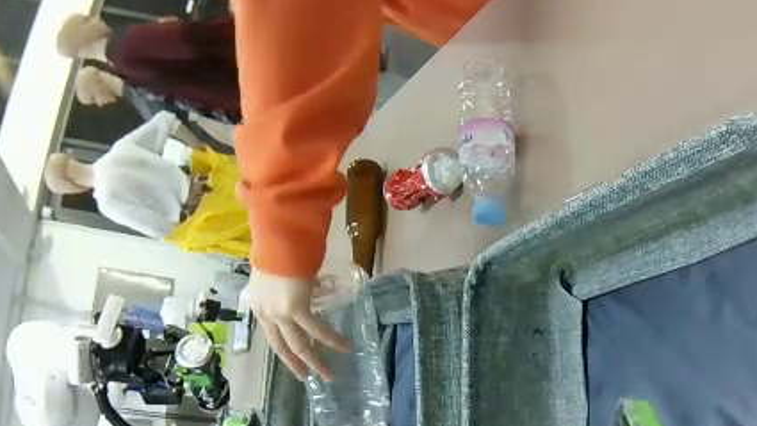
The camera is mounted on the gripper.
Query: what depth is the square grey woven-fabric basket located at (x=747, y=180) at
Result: 312 mm
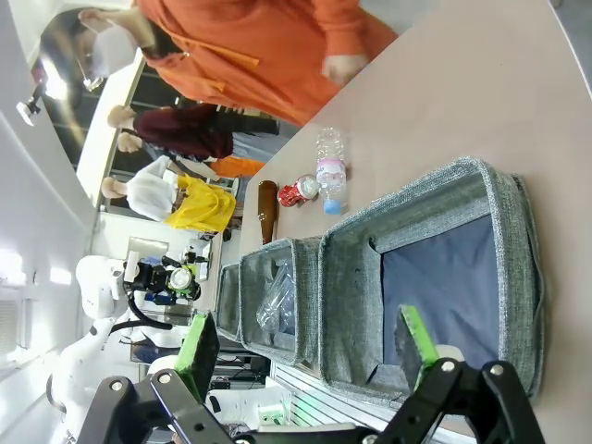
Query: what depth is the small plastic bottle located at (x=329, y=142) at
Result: 615 mm
